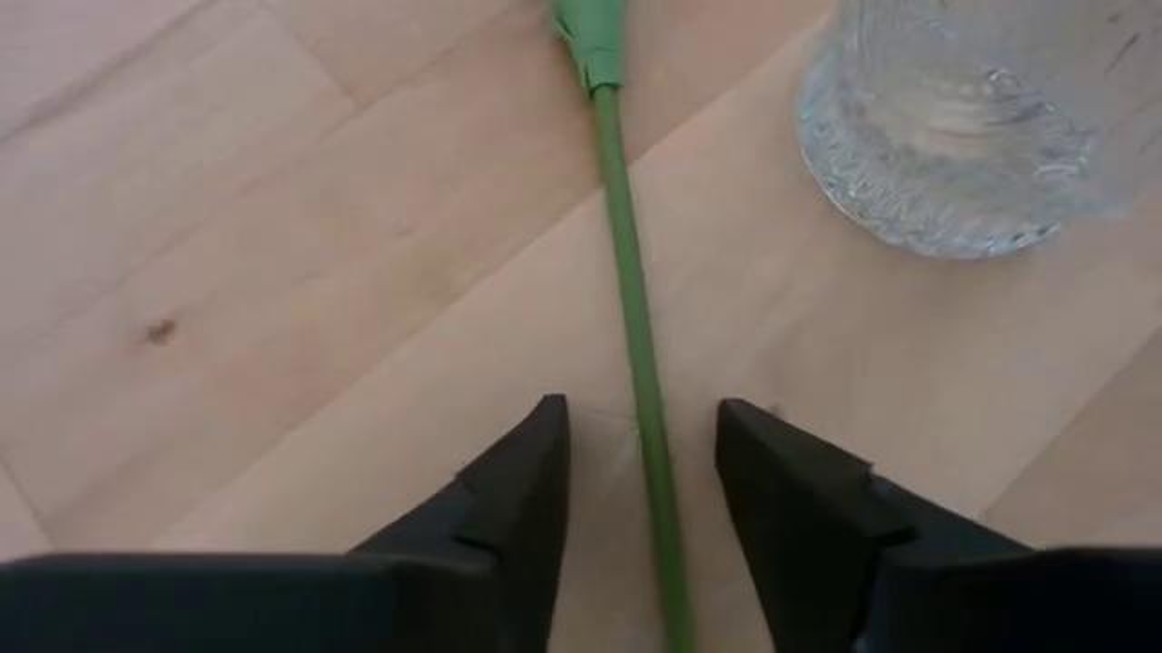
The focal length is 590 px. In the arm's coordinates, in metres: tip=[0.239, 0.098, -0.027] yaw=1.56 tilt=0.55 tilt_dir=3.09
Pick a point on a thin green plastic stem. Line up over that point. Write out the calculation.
Thin green plastic stem: at (610, 151)
Where the gripper would land: (640, 434)
Offset right in the picture ≈ -0.006 m
Offset up in the picture ≈ 0.052 m
Picture right, in the arm's axes = (cos(yaw), sin(yaw)) = (cos(1.56), sin(1.56)) = (0.011, 1.000)
Picture up, in the arm's axes = (-sin(yaw), cos(yaw)) = (-1.000, 0.011)
Move = offset right × picture right + offset up × picture up = -0.006 × (0.011, 1.000) + 0.052 × (-1.000, 0.011) = (-0.052, -0.005) m
Goal = tip + move = (0.239, 0.098) + (-0.052, -0.005) = (0.187, 0.093) m
Distance to move = √((-0.052)² + (-0.005)²) = 0.052 m
Lined up to begin with (within 0.02 m)? 0.052 ≥ 0.02, so no
